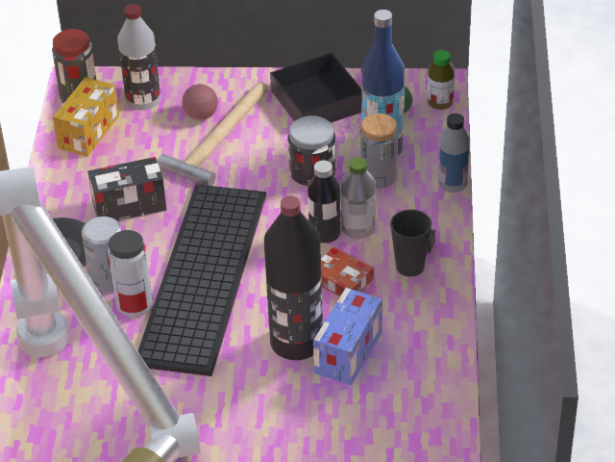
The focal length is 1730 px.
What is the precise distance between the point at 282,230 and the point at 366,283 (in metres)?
0.326

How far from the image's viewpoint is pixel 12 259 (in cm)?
269.1

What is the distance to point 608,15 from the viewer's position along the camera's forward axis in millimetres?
4556

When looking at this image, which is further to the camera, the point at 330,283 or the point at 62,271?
the point at 330,283

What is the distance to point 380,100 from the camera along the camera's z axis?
120.98 inches

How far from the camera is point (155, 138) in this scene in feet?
10.604

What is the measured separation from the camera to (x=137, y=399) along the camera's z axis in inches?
103.17

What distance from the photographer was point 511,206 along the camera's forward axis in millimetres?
3242

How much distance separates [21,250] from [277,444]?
0.496 meters

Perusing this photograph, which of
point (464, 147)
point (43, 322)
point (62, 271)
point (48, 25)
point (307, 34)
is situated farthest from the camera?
point (48, 25)

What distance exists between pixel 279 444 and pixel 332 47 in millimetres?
1099

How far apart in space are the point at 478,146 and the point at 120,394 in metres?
1.651

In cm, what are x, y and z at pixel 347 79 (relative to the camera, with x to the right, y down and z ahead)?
(7.6, -28.7, 329.0)

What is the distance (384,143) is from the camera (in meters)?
3.038

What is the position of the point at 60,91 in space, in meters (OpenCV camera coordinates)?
(-0.470, -0.264, 3.290)

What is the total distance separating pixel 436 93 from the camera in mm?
3243

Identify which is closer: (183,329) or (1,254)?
(183,329)

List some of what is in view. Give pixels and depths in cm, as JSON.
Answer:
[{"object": "box", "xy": [86, 116], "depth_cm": 316.1}]
